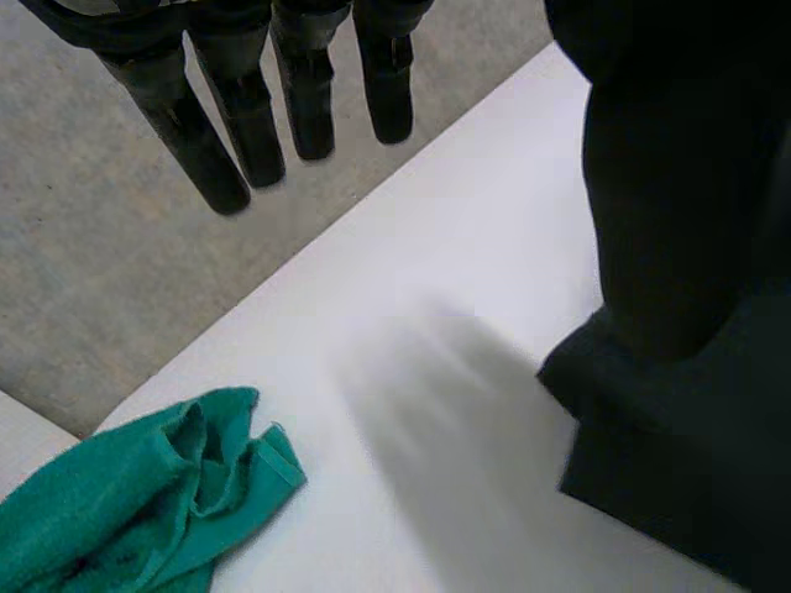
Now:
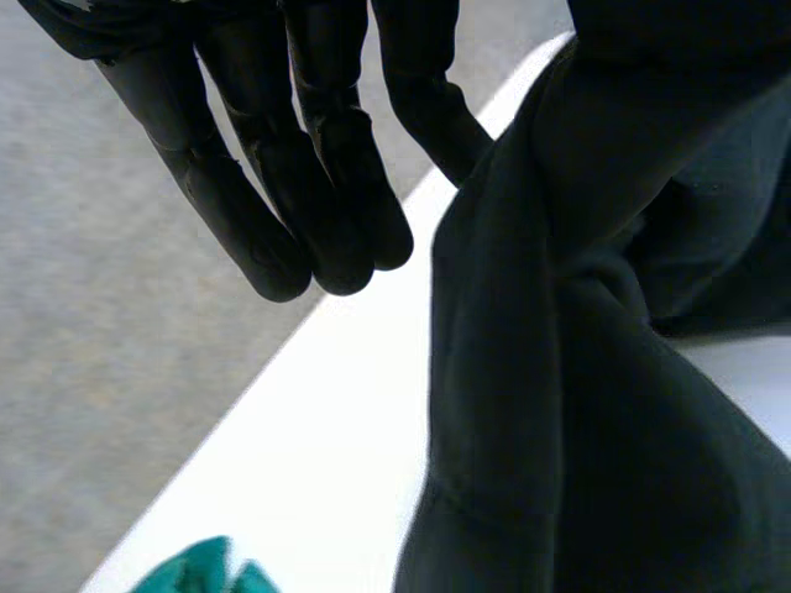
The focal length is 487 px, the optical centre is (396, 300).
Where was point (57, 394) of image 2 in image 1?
[102, 189]
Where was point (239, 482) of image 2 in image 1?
[286, 332]
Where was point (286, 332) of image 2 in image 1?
[376, 178]
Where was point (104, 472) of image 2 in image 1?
[146, 293]
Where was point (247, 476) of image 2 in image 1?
[298, 327]
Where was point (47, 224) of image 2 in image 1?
out of view
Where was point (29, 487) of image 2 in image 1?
[66, 288]
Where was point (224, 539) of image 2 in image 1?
[254, 392]
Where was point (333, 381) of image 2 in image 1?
[426, 232]
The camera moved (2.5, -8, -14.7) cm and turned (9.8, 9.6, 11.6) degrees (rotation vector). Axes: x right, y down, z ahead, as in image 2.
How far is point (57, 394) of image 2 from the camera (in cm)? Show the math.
Same point in image 1: (102, 189)
Lens distortion: small
Corrected for the turn = (102, 189) rotated by (-9.8, -9.6, -11.6) degrees = (-27, 342)
Parallax in x = -27 - 57 = -84 px
Pixels from centre = -27 - 396 = -423 px
Depth = (focal length * move right - pixels from centre * move ahead) / parallax = (487 * 2.5 - (-423) * (-14.7)) / (-84) = (1217.5 - 6218.1) / (-84) = -5000.6 / (-84) = 59.5 cm
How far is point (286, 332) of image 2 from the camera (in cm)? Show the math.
Same point in image 1: (376, 178)
Lens distortion: small
Corrected for the turn = (376, 178) rotated by (-9.8, -9.6, -11.6) degrees = (279, 276)
Parallax in y = 276 - 332 = -56 px
Pixels from centre = 276 - 300 = -24 px
Depth = (focal length * move down - pixels from centre * move ahead) / parallax = (487 * (-8) - (-24) * (-14.7)) / (-56) = (-3896 - 352.8) / (-56) = -4248.8 / (-56) = 75.9 cm
